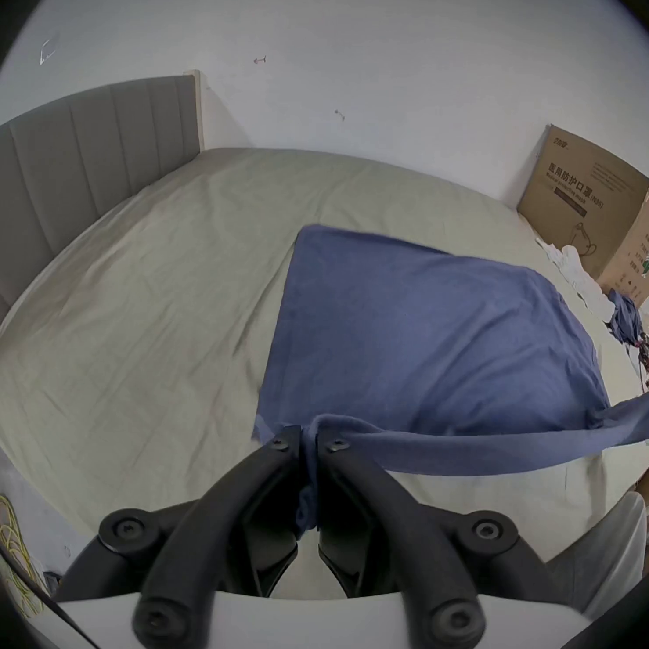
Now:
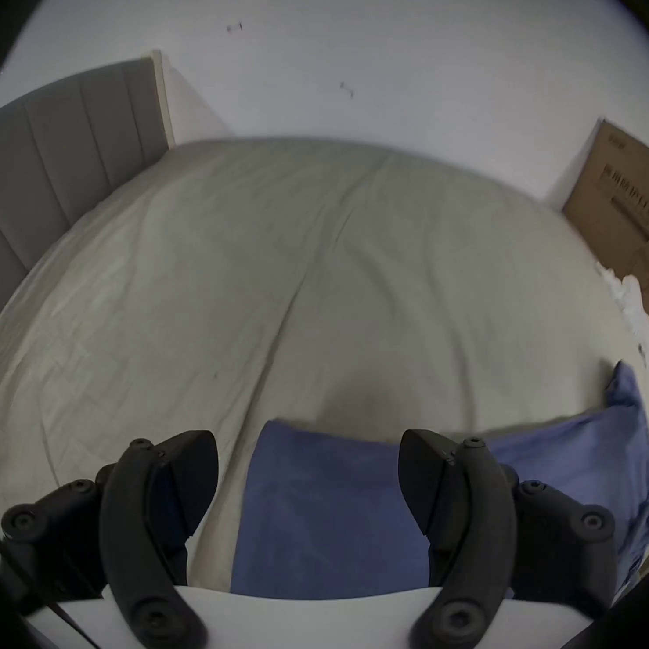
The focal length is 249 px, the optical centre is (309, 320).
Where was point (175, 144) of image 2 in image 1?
[204, 149]
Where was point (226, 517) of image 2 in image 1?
[281, 285]
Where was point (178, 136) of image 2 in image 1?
[207, 143]
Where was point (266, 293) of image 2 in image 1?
[295, 217]
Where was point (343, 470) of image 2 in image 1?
[337, 270]
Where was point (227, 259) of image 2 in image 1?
[270, 205]
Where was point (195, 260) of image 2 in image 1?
[251, 205]
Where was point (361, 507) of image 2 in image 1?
[348, 283]
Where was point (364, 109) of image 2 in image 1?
[351, 131]
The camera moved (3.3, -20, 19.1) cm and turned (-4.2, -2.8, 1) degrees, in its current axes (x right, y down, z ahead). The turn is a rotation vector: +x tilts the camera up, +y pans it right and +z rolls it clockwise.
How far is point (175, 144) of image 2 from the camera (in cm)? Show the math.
In image 1: (204, 149)
Lens distortion: too large to triangulate
Depth by eye ≈ 65.5 cm
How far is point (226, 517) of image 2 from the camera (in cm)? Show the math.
In image 1: (281, 285)
Lens distortion: too large to triangulate
Depth by eye ≈ 12.7 cm
